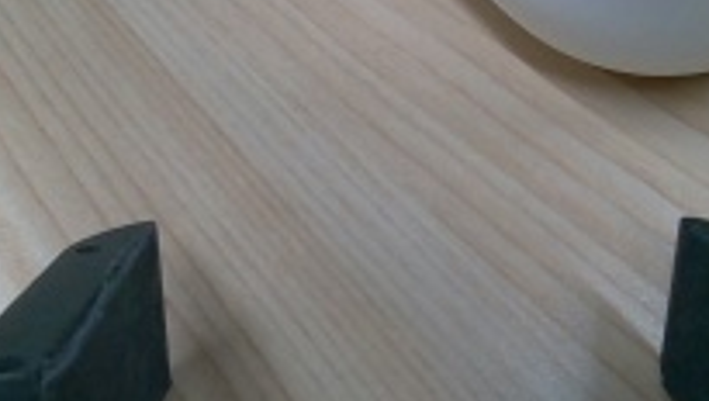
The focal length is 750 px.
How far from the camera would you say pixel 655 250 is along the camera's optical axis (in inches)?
4.54

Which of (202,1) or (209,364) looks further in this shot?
(202,1)

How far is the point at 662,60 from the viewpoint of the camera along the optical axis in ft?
0.39

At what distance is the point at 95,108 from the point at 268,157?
32mm

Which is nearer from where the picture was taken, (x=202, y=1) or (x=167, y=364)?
(x=167, y=364)

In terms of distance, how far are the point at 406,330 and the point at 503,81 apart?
0.05m

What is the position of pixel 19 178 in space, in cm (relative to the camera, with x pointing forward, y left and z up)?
(12.1, 5.4, 0.4)

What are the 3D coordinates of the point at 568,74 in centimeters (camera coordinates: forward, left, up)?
(13.3, -3.8, 2.2)

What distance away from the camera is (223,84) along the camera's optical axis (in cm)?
13.2

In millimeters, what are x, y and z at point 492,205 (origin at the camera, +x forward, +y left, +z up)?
(119, -22, -1)

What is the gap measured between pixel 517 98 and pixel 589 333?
0.142ft

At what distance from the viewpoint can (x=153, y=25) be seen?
0.14m

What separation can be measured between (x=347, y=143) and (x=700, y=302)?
0.06 metres

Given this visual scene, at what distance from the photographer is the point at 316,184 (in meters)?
0.12

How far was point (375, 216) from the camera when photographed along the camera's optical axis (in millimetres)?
118

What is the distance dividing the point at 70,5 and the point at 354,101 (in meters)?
0.06

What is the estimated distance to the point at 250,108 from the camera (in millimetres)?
129

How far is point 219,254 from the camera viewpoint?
0.12 meters

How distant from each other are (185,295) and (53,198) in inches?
1.11

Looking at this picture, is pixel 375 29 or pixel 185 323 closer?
pixel 185 323

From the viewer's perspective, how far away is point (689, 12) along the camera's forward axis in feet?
0.37
